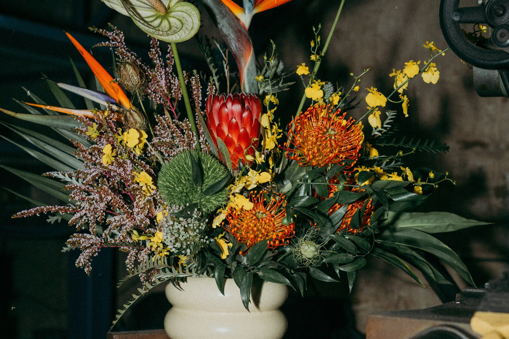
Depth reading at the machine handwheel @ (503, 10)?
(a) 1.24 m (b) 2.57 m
a
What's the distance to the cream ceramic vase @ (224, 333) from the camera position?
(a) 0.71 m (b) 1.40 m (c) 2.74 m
b
